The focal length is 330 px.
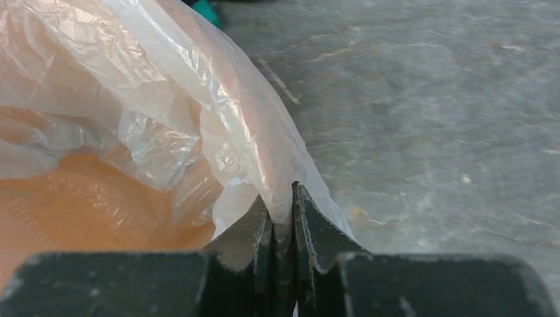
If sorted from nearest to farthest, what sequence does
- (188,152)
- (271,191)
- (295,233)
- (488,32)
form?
(295,233) < (271,191) < (188,152) < (488,32)

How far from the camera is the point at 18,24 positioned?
201 mm

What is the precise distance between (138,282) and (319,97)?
1.111 feet

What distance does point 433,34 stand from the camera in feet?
1.144

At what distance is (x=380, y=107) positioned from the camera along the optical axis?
35.5 centimetres

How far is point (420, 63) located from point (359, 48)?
0.067m

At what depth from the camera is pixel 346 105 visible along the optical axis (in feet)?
1.169

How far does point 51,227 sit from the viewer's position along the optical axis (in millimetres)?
224

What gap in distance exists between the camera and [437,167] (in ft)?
1.171

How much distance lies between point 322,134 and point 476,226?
0.649ft

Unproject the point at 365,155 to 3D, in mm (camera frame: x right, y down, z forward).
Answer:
(93, -3, 359)

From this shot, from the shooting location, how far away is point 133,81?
0.670 feet

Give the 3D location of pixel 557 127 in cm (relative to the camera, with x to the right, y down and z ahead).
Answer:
(30.2, -3.4, 35.0)

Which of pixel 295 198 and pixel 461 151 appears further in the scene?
pixel 461 151

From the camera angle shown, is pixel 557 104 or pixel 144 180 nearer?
pixel 144 180

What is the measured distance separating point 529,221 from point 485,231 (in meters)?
0.050

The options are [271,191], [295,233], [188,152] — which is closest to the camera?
[295,233]

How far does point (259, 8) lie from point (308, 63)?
3.12 inches

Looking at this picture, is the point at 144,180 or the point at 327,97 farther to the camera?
the point at 327,97

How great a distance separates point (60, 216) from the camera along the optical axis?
0.230m

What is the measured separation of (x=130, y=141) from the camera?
248mm

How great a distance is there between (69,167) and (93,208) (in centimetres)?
3.7

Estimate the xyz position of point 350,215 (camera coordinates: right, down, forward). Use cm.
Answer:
(7.8, 6.3, 36.3)
